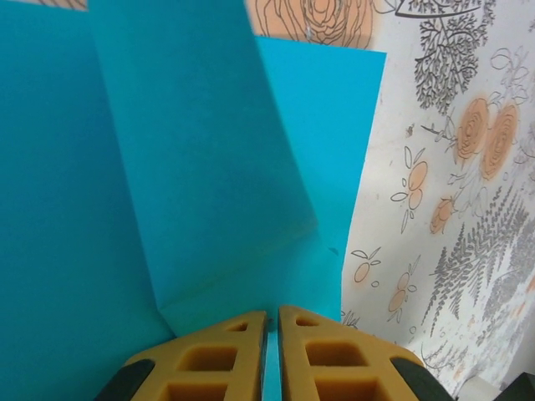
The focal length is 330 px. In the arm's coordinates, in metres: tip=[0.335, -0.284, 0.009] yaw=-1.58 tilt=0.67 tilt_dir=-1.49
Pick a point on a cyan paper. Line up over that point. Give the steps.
Cyan paper: pixel (193, 150)
Spot straight below the gripper: (263, 316)
Gap right in the picture ~ -0.017 m
Gap up in the picture ~ 0.053 m
Picture right, in the arm's axes = (cos(yaw), sin(yaw)) = (cos(-1.58), sin(-1.58)) = (-0.009, -1.000)
Picture up, in the arm's axes = (-sin(yaw), cos(yaw)) = (1.000, -0.009)
Move = gap right * picture right + gap up * picture up = -0.017 * (-0.009, -1.000) + 0.053 * (1.000, -0.009) = (0.053, 0.017) m
Goal = tip + move = (0.335, -0.284) + (0.053, 0.017) = (0.388, -0.267) m
Distance to move = sqrt(0.053**2 + 0.017**2) = 0.056 m
Lined up to begin with (within 0.02 m)? 0.056 >= 0.02, so no
